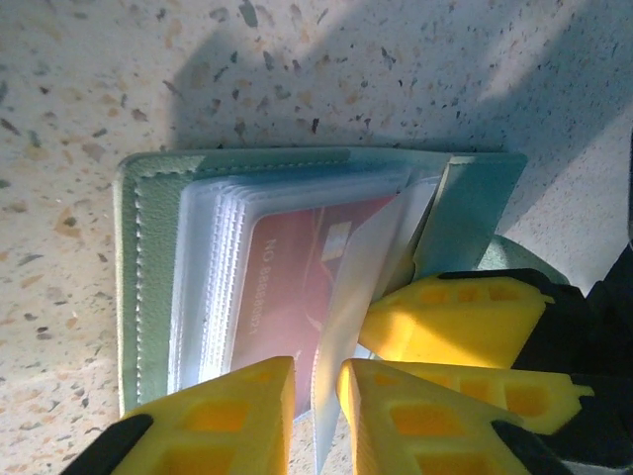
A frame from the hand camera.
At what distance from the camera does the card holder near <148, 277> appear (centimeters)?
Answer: 7.9 centimeters
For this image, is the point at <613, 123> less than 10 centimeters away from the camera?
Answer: no
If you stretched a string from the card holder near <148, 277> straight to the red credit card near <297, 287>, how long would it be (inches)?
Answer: 1.4 inches
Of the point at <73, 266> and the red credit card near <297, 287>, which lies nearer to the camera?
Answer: the point at <73, 266>
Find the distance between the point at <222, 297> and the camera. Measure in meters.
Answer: 0.087 meters
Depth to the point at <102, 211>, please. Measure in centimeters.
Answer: 7.3 centimeters
